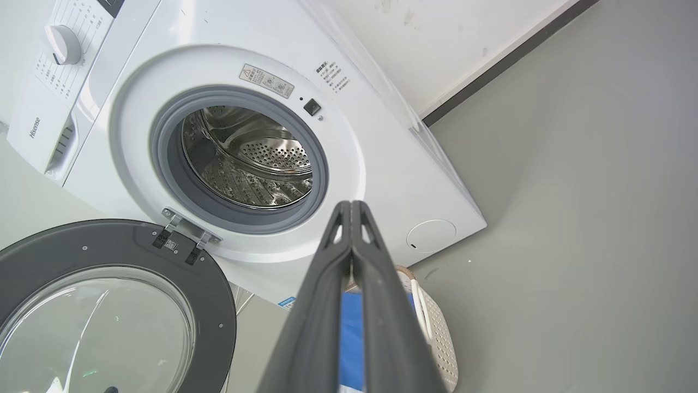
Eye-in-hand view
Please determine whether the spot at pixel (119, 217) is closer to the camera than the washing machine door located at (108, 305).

no

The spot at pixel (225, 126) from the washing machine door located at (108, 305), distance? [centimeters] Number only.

58.1

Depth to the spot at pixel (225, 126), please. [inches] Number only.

34.3

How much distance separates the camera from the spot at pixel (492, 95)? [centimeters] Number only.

93.4

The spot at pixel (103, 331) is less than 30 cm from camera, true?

no

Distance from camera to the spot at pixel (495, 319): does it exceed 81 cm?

no

